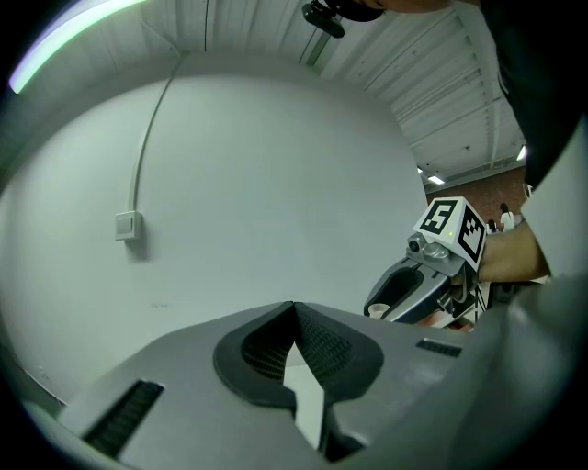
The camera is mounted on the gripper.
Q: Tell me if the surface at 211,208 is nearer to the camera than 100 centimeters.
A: Yes.
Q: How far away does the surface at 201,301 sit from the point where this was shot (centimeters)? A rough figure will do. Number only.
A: 38
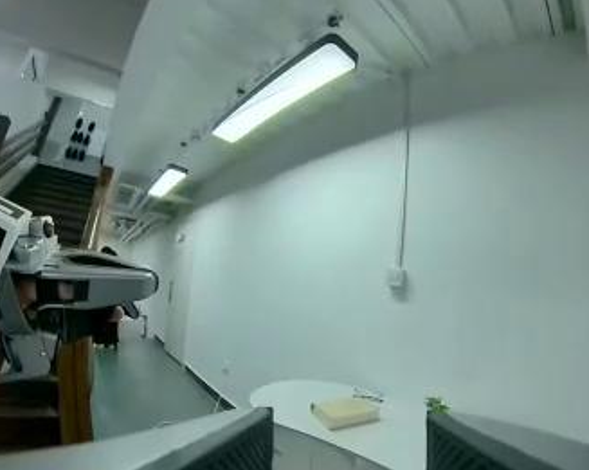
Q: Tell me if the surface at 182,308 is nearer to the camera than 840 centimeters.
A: Yes.
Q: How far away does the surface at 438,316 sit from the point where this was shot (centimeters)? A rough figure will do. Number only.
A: 106
